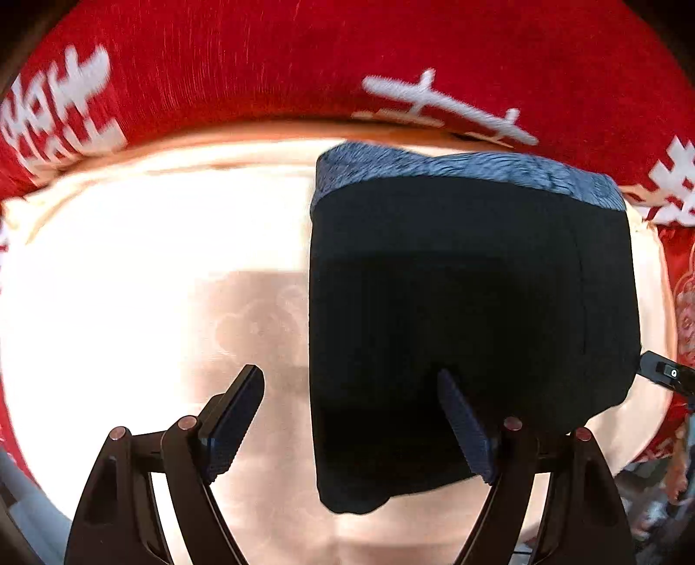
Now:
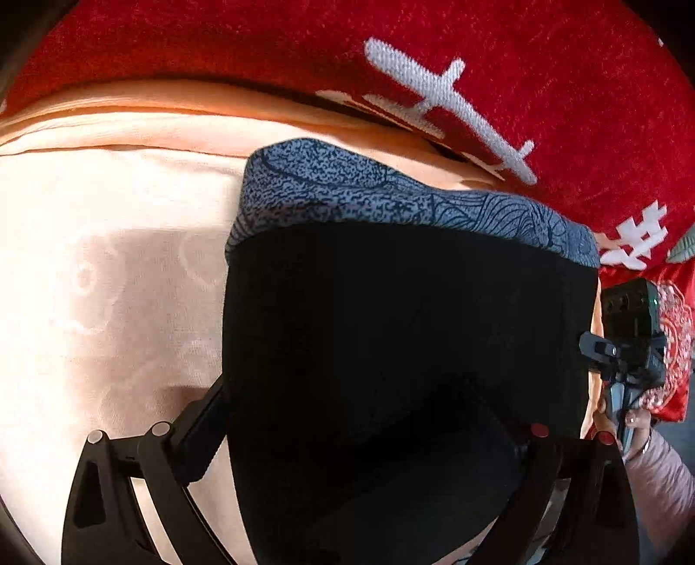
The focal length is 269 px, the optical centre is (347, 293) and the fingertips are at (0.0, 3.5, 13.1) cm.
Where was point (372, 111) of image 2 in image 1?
[390, 120]
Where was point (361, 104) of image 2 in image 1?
[381, 117]
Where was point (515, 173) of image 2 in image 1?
[514, 138]
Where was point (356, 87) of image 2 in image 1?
[371, 107]
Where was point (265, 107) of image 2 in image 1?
[324, 130]
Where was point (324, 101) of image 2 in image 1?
[360, 120]
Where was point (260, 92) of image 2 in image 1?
[320, 121]
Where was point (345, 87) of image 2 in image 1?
[365, 109]
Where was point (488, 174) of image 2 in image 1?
[497, 145]
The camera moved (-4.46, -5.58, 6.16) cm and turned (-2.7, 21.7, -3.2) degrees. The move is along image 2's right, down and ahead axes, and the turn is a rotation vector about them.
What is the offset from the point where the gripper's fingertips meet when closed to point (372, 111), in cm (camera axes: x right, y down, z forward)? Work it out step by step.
Match in image 1: (390, 120)
Lens distortion: too large to triangulate
Depth ≈ 13.5 cm
Right of the camera ≈ 1.5 cm
Down from the camera ≈ -11.1 cm
Offset = (right, down, depth) - fingertips = (1.5, -11.1, 13.5) - (0.0, 3.5, 13.1) = (1.5, -14.6, 0.4) cm
Between the fingers? no
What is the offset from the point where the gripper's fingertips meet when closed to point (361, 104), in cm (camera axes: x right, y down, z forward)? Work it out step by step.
Match in image 1: (381, 117)
Lens distortion: too large to triangulate
Depth ≈ 12.8 cm
Right of the camera ≈ 0.8 cm
Down from the camera ≈ -11.0 cm
Offset = (right, down, depth) - fingertips = (0.8, -11.0, 12.8) - (0.0, 3.5, 13.1) = (0.8, -14.5, -0.3) cm
Between the fingers? no
